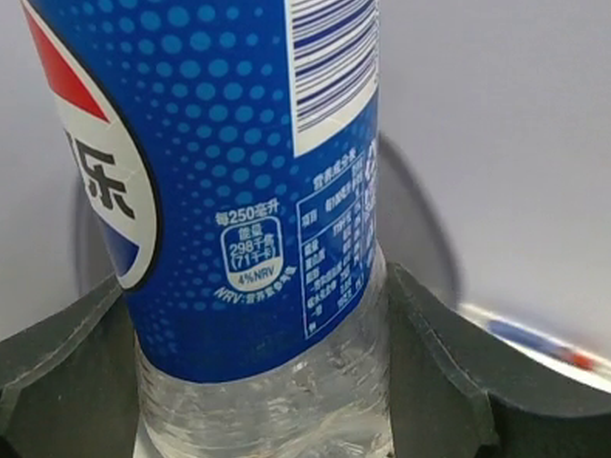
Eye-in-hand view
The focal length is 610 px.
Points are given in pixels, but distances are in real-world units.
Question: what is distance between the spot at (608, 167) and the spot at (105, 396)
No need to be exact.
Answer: 55 centimeters

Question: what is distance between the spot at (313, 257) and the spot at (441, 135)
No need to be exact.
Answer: 53 centimeters

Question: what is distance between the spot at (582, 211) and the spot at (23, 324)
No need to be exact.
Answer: 57 centimeters

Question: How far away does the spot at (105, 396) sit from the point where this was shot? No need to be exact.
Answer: 11 centimeters

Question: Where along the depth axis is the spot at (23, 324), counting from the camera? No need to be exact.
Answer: 61 centimeters

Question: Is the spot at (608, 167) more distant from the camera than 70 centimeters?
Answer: No

